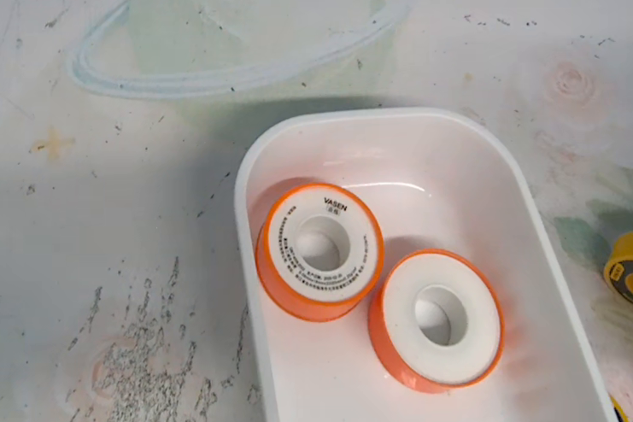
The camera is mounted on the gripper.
The span of the printed orange roll seen at [318, 254] from edge to edge is 7.0 centimeters.
The distance between the lens and the printed orange roll seen at [318, 254] is 33.8 centimeters.
